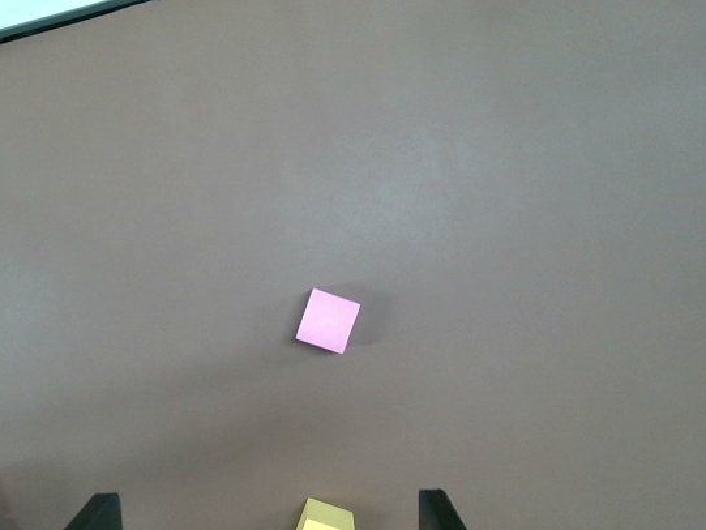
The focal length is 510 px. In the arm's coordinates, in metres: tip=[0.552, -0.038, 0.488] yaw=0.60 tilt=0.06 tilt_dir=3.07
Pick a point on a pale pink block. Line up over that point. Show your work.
Pale pink block: at (329, 319)
Spot straight below the gripper: (310, 337)
Gap right in the image ≈ 0.022 m
Gap up in the image ≈ 0.021 m
Image right, in the arm's axes = (cos(yaw), sin(yaw)) = (cos(0.60), sin(0.60)) = (0.825, 0.565)
Image up, in the arm's axes = (-sin(yaw), cos(yaw)) = (-0.565, 0.825)
Move = gap right × image right + gap up × image up = 0.022 × (0.825, 0.565) + 0.021 × (-0.565, 0.825) = (0.006, 0.030) m
New position = tip + move = (0.552, -0.038) + (0.006, 0.030) = (0.558, -0.008) m
Distance to move = √(0.006² + 0.030²) = 0.031 m
Lined up to begin with (within 0.02 m)? 0.031 ≥ 0.02, so no
